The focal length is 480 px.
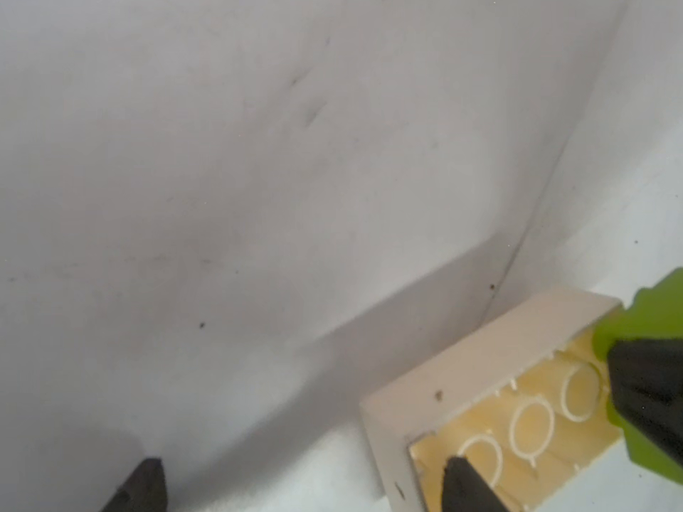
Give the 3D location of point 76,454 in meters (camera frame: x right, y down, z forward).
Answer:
(-0.050, 0.035, 0.090)

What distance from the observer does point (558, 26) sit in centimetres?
12.2

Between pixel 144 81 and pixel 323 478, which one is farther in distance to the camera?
pixel 323 478

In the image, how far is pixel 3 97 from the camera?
0.075 m

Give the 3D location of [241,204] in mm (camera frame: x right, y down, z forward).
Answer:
(-20, -10, 95)

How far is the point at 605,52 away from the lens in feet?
0.428

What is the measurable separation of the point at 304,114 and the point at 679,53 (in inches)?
4.69

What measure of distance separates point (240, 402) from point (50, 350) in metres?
0.038

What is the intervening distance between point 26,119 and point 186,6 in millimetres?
34

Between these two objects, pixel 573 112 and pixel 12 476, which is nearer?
pixel 12 476

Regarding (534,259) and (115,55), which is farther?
(534,259)

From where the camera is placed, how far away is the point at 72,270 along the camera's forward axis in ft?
0.275

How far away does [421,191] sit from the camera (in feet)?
0.367

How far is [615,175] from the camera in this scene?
138 millimetres

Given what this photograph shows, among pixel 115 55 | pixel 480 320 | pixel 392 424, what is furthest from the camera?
pixel 480 320

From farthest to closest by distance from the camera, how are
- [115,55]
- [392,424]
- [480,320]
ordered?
[480,320] → [392,424] → [115,55]

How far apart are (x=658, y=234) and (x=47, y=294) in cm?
16.1

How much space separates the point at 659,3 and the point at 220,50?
0.127 m

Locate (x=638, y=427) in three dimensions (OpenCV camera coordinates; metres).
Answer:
(0.056, 0.030, 0.098)

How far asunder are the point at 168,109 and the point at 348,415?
0.074m

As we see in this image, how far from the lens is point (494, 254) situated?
0.407ft

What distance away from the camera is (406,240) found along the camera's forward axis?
112 mm

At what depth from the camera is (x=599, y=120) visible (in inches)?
5.22
